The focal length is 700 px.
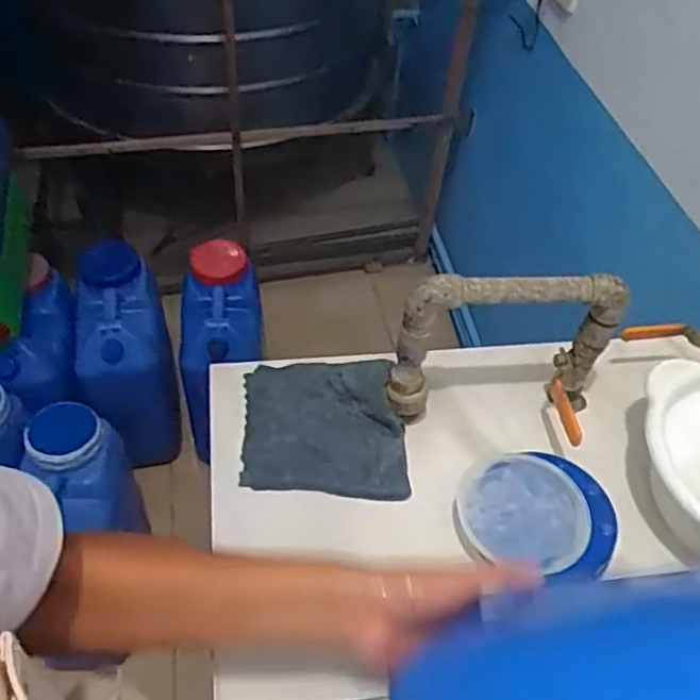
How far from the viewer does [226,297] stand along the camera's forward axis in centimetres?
147.3

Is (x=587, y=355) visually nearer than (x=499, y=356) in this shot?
Yes

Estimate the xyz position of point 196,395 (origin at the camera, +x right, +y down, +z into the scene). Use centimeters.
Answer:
(-30.1, 8.9, 136.8)

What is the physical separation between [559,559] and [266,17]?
1780 millimetres

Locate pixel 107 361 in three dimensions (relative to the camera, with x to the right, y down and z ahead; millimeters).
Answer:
(-480, 22, 1387)

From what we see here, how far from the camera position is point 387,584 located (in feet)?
1.481

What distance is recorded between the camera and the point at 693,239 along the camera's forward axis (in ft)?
3.306

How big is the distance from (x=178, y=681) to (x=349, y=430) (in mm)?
282

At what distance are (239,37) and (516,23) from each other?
62.7 centimetres

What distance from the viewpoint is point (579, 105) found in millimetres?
1520

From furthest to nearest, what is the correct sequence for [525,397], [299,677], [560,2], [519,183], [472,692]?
[519,183], [560,2], [525,397], [299,677], [472,692]

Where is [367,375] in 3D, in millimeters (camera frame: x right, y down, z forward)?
(17, 24, 674)

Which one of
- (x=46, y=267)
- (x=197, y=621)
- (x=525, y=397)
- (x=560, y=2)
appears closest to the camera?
(x=197, y=621)

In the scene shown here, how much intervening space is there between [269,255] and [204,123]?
472mm

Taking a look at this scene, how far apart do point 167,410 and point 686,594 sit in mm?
1339

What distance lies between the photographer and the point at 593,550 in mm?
574

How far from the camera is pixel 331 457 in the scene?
652 millimetres

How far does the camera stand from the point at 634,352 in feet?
2.454

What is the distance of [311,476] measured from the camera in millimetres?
637

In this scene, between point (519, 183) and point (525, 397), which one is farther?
point (519, 183)

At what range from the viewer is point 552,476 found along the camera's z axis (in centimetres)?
61.1

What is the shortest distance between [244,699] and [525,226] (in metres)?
1.548

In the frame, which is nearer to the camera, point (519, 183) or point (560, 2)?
point (560, 2)
